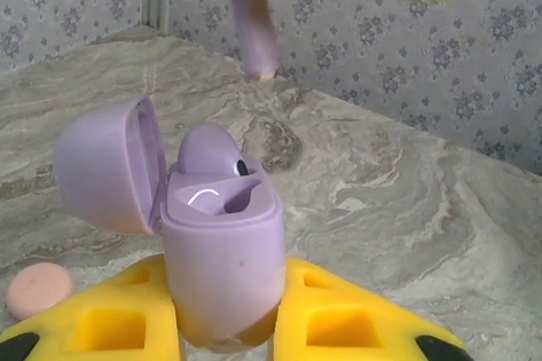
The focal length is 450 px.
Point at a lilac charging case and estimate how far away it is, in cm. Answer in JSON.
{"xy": [214, 205], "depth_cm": 7.7}
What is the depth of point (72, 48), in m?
0.781
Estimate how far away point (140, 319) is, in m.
0.068
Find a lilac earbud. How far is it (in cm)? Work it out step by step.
Location: (209, 150)
Edge pixels: (180, 148), (240, 150)
Size in pixels = sqrt((240 - 180)^2 + (150 - 148)^2) = 60 px
Actual size: about 1.2 cm
Distance = focal length * actual size / size in pixels = 450 * 1.2 / 60 = 9.0 cm
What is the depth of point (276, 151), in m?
0.569
